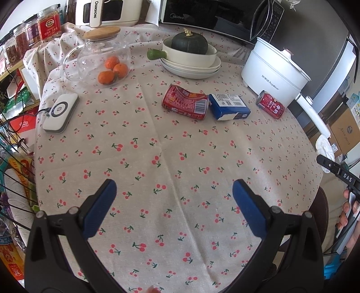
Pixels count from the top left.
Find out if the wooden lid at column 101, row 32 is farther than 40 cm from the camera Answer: no
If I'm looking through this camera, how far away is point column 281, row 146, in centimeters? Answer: The distance from the camera to point column 281, row 146 is 27.4 cm.
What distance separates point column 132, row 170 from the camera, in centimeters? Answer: Point column 132, row 170 lies at roughly 19.1 cm from the camera.
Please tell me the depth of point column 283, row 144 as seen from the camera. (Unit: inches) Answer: From where the picture was taken, point column 283, row 144 is about 11.1 in away.
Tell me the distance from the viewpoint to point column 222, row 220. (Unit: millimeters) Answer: Along the camera's viewing axis, point column 222, row 220 is 174 mm out.
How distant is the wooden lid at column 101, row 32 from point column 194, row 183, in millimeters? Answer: The distance from point column 194, row 183 to the wooden lid at column 101, row 32 is 335 mm.
